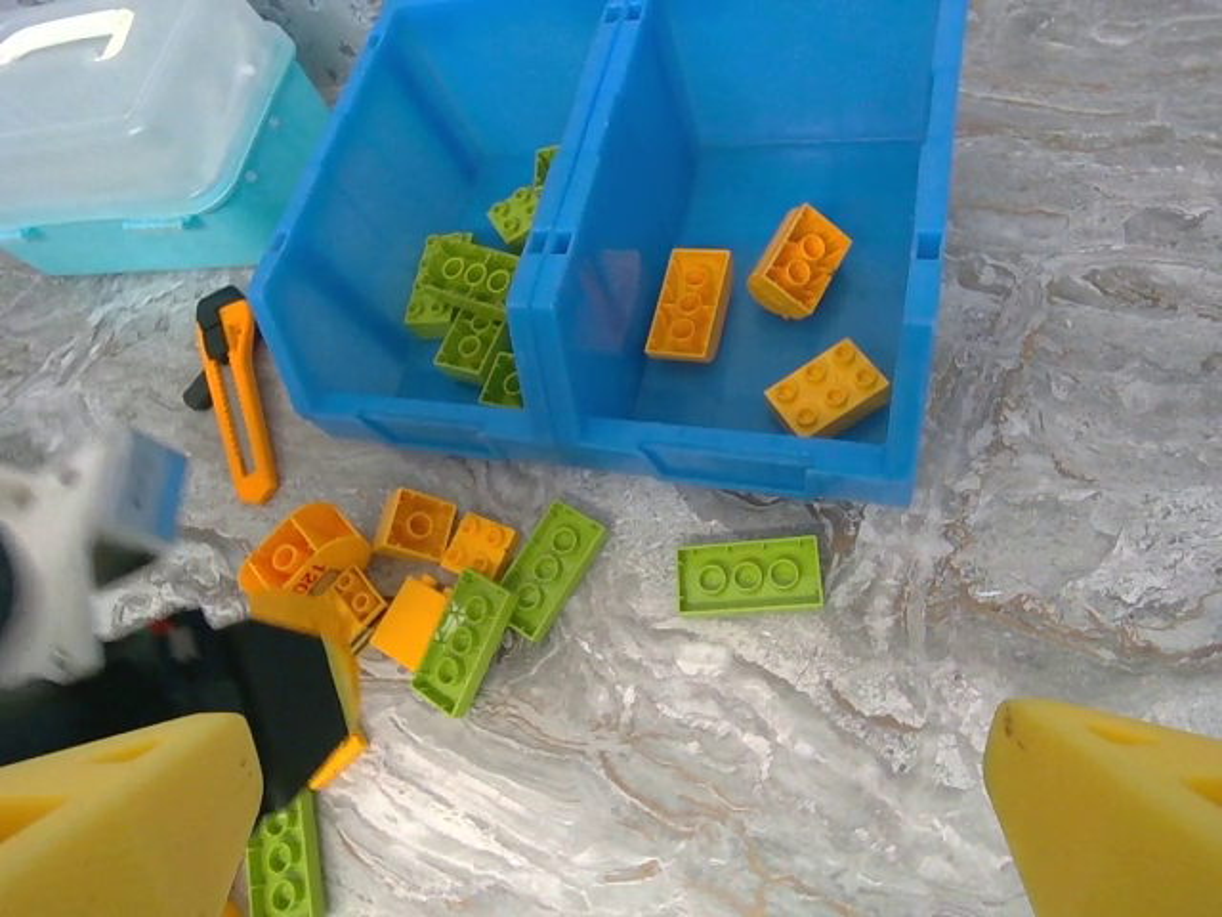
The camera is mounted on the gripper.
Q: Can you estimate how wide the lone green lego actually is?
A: Around 3.3 cm.
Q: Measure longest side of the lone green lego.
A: Around 6.3 cm.
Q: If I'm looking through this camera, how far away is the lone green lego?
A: Around 33.7 cm.
